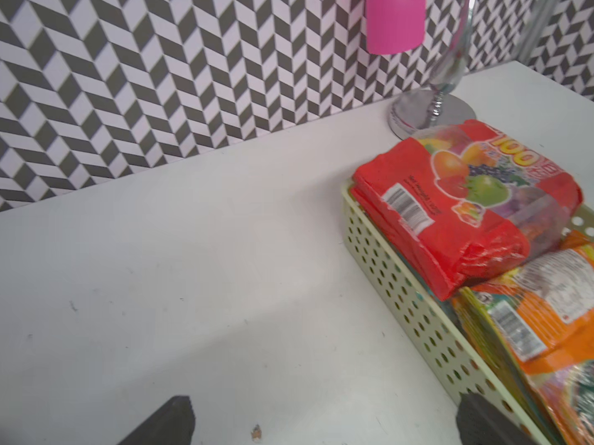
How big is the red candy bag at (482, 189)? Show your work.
Physical size ~ 16.6 cm
Edge pixels: (393, 244), (540, 155)
Size in the image = sqrt((540 - 393)**2 + (244 - 155)**2) = 172 px
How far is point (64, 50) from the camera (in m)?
0.31
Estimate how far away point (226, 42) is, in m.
0.38
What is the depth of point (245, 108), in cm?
45.0
